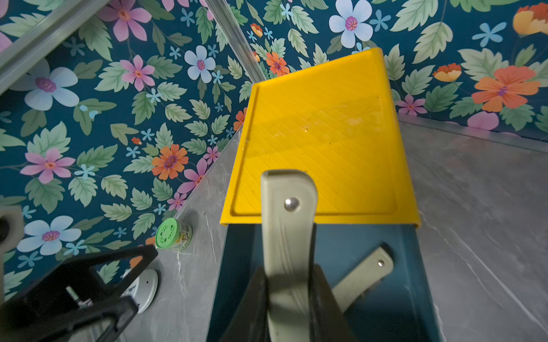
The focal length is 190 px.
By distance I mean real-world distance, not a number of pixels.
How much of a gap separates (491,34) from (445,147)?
178 millimetres

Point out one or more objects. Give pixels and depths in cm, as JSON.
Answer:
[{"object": "green knife", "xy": [286, 207], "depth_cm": 6.9}]

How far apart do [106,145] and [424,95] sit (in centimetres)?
70.1

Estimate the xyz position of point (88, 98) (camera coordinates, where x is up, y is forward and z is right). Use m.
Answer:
(0.133, 0.402, -0.409)

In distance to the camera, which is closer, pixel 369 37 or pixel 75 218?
pixel 369 37

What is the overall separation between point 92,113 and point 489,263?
76.4 centimetres

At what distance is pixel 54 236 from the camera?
0.435 meters

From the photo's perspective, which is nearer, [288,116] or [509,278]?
[288,116]

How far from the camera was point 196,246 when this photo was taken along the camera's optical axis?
18.89 inches

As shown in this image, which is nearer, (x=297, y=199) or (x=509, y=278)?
(x=297, y=199)

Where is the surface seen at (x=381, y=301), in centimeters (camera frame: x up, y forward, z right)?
(-11.9, 18.1, 9.3)

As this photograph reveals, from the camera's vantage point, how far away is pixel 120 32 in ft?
1.327

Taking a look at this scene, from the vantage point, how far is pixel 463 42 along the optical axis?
27.9cm

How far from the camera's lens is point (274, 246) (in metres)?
0.071

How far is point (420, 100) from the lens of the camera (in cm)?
39.1

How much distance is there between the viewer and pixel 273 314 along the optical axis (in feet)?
0.256

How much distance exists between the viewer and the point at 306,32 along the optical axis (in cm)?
41.8

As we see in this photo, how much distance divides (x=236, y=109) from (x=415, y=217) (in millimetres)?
624
